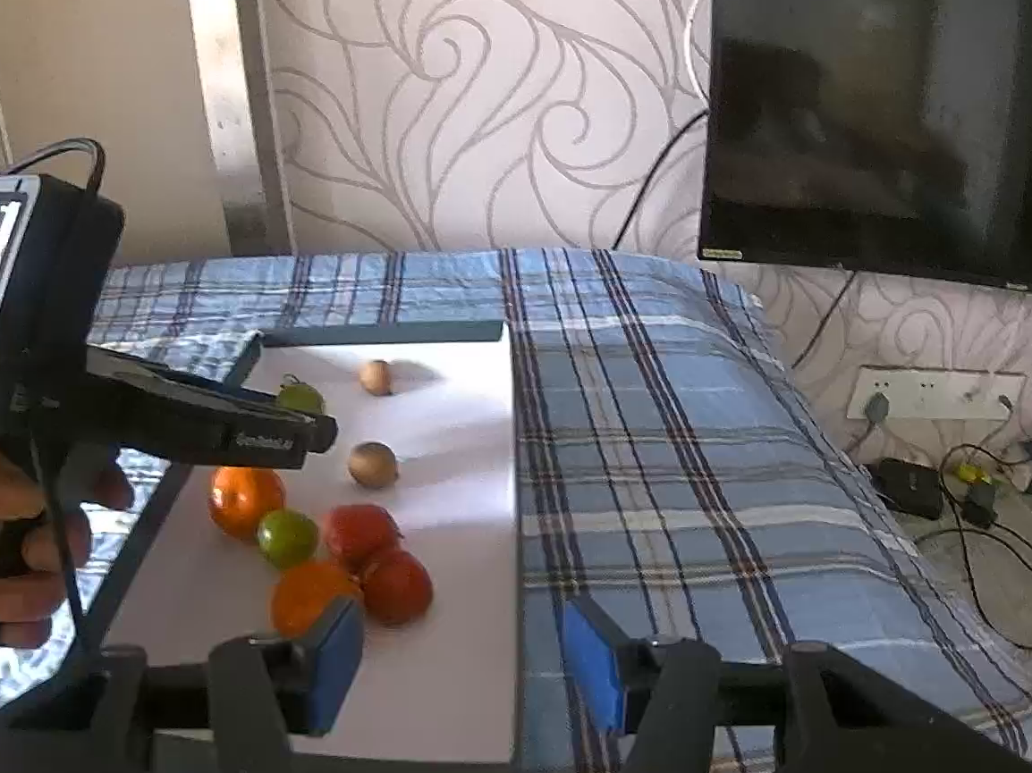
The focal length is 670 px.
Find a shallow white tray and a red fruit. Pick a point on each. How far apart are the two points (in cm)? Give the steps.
Shallow white tray: at (434, 691), depth ~ 24.9 cm
Red fruit: at (394, 578), depth ~ 26.7 cm
Offset across the image ~ 4.5 cm
Depth offset = 26.7 - 24.9 = 1.8 cm
Distance = sqrt(offset across the image**2 + depth offset**2) = sqrt(4.5**2 + 1.8**2) = 4.8 cm
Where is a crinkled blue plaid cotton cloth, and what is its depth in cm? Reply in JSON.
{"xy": [687, 493], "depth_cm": 34.3}
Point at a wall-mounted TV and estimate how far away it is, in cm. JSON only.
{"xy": [941, 82], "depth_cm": 48.2}
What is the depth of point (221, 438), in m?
0.209
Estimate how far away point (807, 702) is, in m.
0.069
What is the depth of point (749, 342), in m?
0.520
